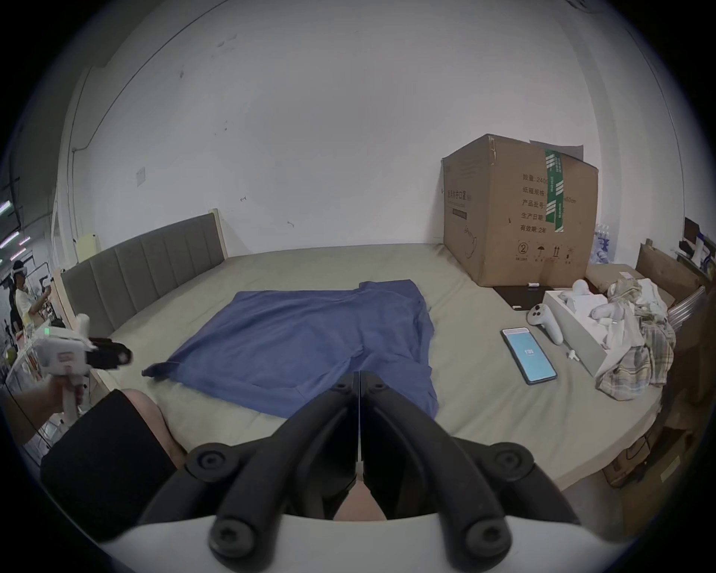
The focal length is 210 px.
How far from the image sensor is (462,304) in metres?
0.551

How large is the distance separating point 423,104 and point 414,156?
33.8 centimetres

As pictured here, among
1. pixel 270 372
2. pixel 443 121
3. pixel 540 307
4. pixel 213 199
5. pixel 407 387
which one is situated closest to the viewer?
pixel 407 387

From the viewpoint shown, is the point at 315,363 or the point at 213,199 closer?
the point at 315,363

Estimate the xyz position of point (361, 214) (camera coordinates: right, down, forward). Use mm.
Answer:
(22, -423, 1189)

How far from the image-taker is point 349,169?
1.085 metres

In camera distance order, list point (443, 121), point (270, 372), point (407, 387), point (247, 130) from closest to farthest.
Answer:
point (407, 387) < point (270, 372) < point (443, 121) < point (247, 130)

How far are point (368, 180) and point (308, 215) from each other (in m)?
0.415

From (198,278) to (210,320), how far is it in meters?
0.648

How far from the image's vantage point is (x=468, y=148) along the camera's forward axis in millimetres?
610

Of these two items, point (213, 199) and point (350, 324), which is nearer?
point (350, 324)

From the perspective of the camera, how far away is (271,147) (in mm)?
1063

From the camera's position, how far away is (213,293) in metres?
0.778

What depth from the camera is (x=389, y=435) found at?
0.218ft

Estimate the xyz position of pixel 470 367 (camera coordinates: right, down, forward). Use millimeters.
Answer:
(214, 154, 349)

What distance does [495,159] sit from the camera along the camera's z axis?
46.8 centimetres

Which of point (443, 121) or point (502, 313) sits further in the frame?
point (443, 121)

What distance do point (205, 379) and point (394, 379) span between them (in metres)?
0.381

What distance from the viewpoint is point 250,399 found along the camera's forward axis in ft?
1.016

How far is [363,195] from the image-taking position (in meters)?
1.142

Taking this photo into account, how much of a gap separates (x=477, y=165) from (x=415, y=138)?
1.895 feet

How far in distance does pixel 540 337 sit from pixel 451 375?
0.271 metres

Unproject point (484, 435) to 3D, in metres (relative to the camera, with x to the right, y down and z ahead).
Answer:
(0.184, 0.215, 0.220)
